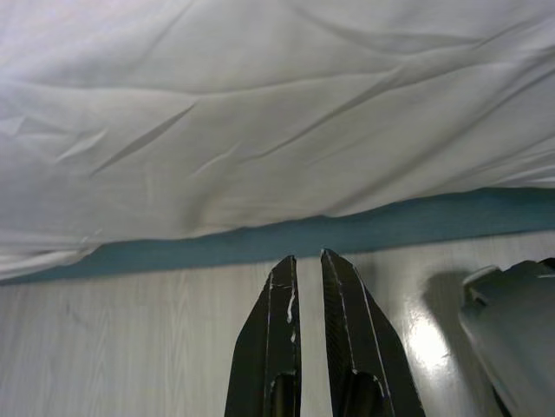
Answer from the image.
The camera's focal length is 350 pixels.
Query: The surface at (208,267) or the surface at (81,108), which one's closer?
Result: The surface at (81,108).
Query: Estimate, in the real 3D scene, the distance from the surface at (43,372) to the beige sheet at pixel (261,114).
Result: 90.0 centimetres.
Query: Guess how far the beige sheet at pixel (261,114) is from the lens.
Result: 15.4 centimetres.
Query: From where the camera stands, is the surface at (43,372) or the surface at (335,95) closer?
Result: The surface at (335,95).
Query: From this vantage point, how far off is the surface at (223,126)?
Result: 16.0 centimetres.
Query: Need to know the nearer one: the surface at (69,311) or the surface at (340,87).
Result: The surface at (340,87).
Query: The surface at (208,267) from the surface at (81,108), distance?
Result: 50.3 centimetres.
